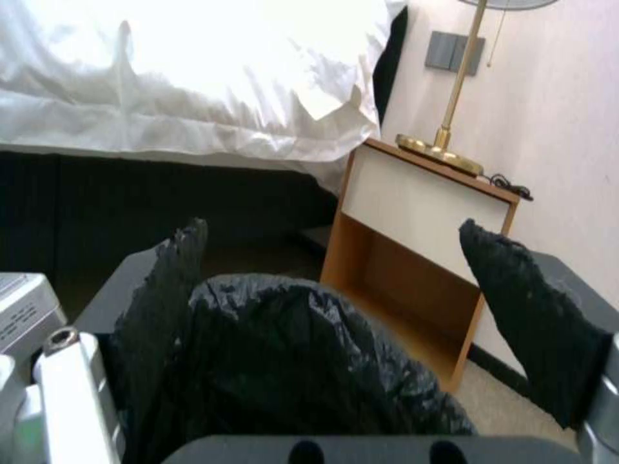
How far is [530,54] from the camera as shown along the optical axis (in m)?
0.92

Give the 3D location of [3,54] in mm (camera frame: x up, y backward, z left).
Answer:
(126, -292, 288)

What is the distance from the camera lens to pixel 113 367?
0.07 meters

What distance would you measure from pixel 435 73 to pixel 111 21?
3.255 ft

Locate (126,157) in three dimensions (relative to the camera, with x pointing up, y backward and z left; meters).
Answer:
(0.084, -0.464, 0.274)

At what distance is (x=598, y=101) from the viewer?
84.5 cm

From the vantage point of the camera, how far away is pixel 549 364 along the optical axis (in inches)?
3.33

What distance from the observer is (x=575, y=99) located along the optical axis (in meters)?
0.87

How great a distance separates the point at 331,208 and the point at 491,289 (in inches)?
35.49

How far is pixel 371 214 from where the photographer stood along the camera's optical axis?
78.3 centimetres

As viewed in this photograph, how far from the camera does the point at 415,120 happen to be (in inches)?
43.27

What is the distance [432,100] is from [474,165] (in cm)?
38.4

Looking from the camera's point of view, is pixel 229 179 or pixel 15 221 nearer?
pixel 15 221

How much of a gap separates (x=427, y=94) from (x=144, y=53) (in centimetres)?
94.4

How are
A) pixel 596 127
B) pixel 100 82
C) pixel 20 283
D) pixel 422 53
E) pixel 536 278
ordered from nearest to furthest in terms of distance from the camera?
1. pixel 536 278
2. pixel 20 283
3. pixel 100 82
4. pixel 596 127
5. pixel 422 53

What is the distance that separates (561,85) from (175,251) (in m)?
1.14

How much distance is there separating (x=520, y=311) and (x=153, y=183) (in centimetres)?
55.6

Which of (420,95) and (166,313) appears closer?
(166,313)

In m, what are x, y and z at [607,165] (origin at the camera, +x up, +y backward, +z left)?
(0.136, -0.836, -0.795)

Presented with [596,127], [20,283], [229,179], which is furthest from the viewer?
[596,127]

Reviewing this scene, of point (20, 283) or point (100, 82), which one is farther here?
point (100, 82)

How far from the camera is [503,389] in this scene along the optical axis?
3.039 feet

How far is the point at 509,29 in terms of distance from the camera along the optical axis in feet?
3.12
